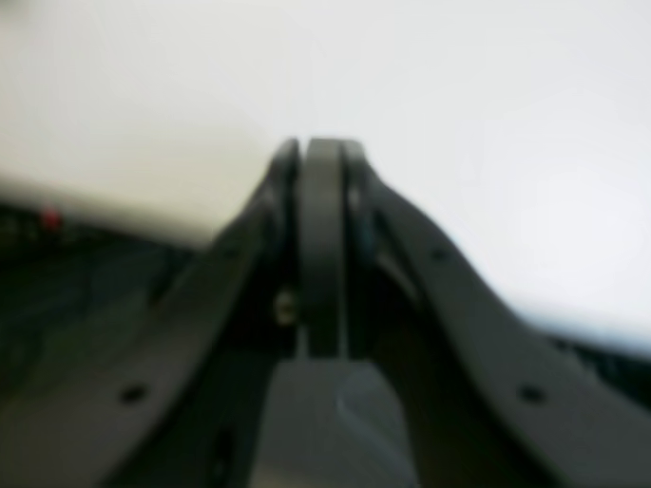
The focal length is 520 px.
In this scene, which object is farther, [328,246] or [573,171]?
[573,171]

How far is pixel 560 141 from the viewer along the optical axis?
0.518ft

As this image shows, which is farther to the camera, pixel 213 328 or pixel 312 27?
pixel 312 27

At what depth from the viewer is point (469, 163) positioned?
15.9cm

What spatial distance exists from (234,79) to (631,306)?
0.469 ft

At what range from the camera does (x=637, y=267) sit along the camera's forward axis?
162mm

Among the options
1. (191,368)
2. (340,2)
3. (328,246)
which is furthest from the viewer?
(340,2)

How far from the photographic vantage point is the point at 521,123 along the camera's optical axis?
157mm

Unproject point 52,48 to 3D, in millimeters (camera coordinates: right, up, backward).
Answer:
(-83, 59, -156)

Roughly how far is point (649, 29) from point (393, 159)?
8.7 cm

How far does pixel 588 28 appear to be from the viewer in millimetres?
152

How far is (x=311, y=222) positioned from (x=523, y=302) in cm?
9.7

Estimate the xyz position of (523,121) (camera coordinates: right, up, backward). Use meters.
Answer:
(0.061, 0.038, -0.157)

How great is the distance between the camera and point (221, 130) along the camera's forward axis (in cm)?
15.8

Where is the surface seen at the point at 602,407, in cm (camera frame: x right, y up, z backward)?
(3.0, -1.7, -5.6)

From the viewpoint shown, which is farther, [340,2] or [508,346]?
[340,2]

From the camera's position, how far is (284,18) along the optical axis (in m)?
0.153

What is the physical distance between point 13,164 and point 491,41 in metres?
0.151

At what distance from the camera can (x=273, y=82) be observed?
15.6 cm

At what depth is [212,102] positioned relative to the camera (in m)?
0.157

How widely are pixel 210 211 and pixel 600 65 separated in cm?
12.7

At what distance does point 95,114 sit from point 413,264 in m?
0.123

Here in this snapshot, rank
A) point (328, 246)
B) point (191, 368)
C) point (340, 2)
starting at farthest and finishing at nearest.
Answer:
point (340, 2) > point (328, 246) > point (191, 368)
